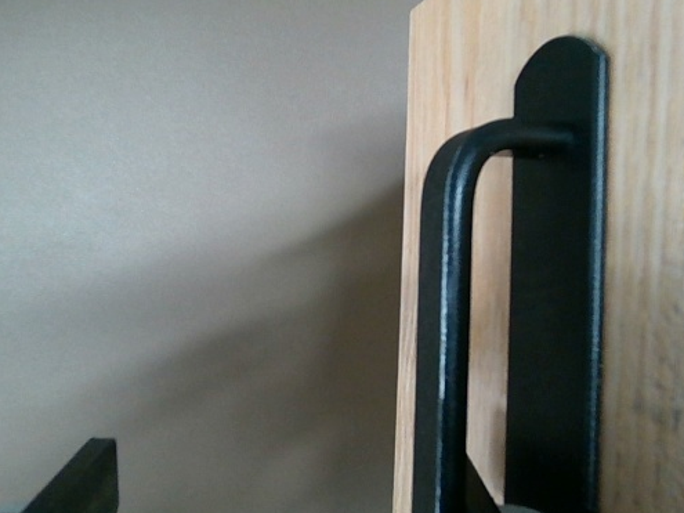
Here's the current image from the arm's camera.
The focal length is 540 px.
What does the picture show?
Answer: A black metal handle with a backplate is mounted on a light wooden panel in front of a plain grey-beige wall.
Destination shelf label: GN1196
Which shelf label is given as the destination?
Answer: Shelf label GN1196
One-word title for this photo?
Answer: Handle
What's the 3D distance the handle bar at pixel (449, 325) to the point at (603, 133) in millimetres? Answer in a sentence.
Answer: Between the handle bar at pixel (449, 325) and the point at (603, 133), the distance is 53 millimeters.
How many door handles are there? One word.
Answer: One
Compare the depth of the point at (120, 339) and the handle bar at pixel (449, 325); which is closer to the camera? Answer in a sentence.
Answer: Between the handle bar at pixel (449, 325) and the point at (120, 339), the nearer to the camera turns out to be the handle bar at pixel (449, 325).
